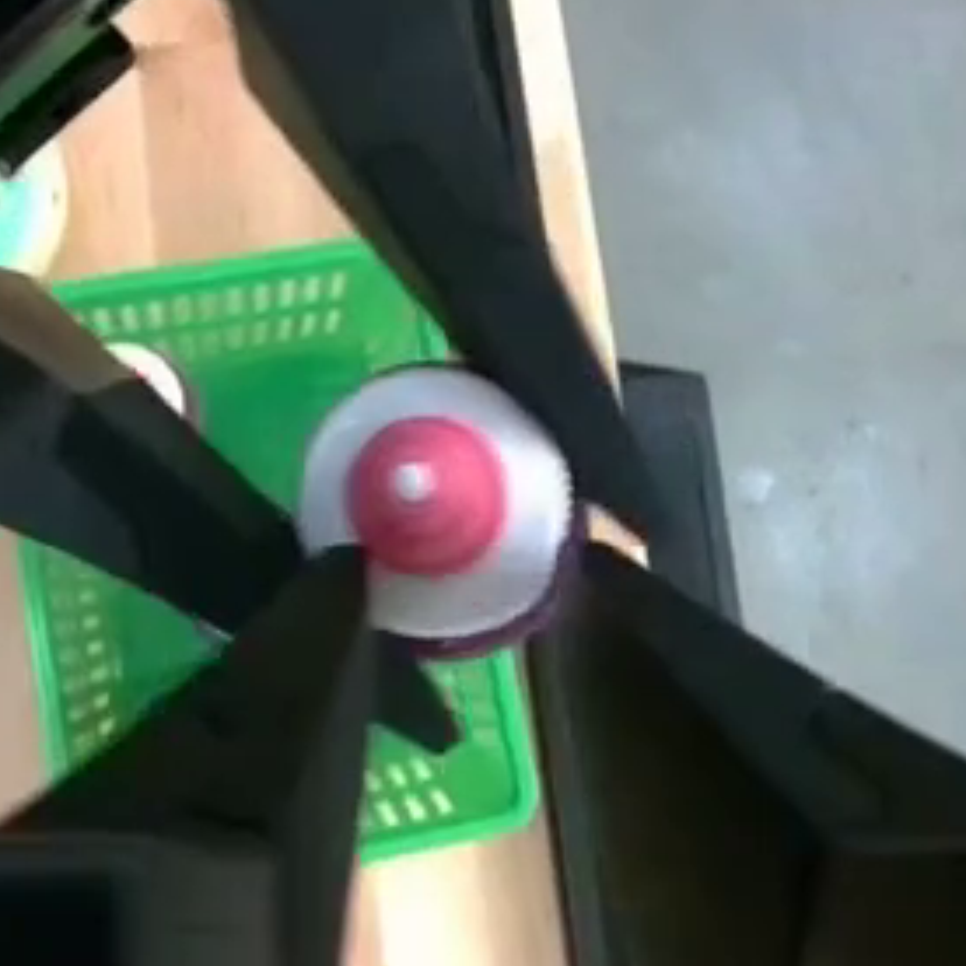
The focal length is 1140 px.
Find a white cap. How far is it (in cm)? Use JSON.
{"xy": [495, 593], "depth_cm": 10.4}
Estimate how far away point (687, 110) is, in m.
1.281
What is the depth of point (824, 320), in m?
1.268
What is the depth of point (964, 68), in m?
1.352
